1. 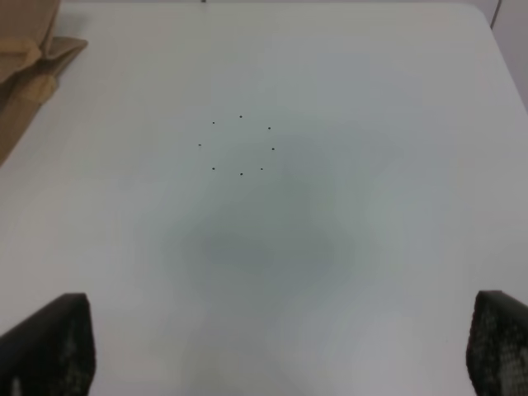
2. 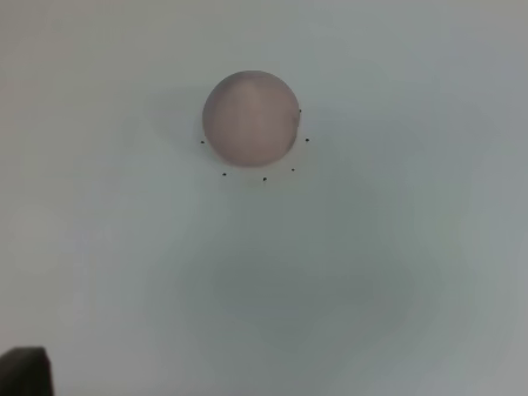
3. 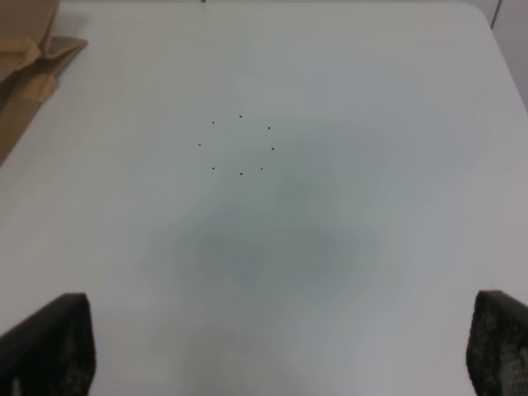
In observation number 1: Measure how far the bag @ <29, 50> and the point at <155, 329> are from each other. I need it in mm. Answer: 364 millimetres
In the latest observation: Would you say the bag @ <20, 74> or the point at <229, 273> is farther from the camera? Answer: The bag @ <20, 74>
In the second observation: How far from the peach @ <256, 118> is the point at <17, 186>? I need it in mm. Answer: 175 millimetres
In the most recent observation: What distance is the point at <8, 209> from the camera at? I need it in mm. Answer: 463 millimetres
